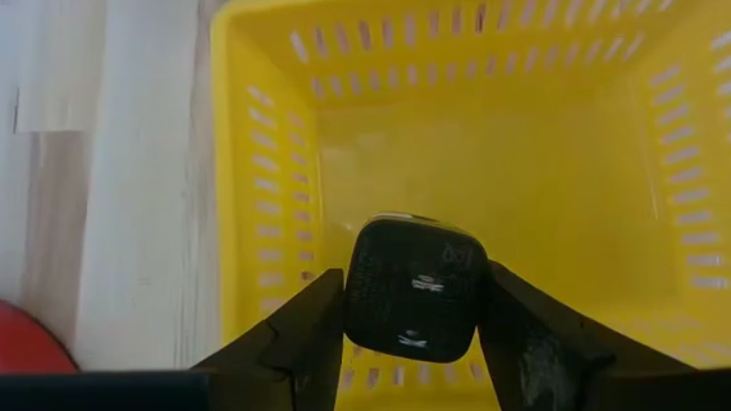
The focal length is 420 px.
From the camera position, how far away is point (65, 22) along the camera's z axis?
191 millimetres

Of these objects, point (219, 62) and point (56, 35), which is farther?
point (56, 35)

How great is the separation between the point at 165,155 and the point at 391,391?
13.3 cm

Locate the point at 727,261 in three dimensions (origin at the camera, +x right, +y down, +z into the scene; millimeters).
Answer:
(113, 18, 125)

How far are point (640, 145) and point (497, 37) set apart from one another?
0.230 ft

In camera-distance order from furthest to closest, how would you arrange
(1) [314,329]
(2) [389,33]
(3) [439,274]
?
1. (2) [389,33]
2. (3) [439,274]
3. (1) [314,329]

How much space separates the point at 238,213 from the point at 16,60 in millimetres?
167

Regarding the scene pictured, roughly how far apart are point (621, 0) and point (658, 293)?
97 millimetres

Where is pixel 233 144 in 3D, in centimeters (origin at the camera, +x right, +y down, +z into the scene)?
(-3.4, -1.6, 10.9)

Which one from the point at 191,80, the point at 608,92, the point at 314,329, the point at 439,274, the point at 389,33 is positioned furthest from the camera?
the point at 191,80

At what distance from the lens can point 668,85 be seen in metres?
0.139

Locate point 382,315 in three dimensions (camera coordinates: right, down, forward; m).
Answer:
(0.004, 0.025, 0.095)

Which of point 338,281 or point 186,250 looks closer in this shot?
point 338,281

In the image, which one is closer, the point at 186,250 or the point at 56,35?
the point at 186,250

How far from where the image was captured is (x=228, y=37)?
0.112 metres

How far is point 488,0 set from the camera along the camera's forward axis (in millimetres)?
115

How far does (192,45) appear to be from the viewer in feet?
0.595

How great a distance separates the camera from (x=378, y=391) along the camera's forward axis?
10.6 cm

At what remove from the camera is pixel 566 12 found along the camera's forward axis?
12.2 cm

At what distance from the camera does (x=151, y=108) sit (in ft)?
0.589

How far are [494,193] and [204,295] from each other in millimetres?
119

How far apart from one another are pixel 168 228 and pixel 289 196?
0.066 m

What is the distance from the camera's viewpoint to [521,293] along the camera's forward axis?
0.084 meters
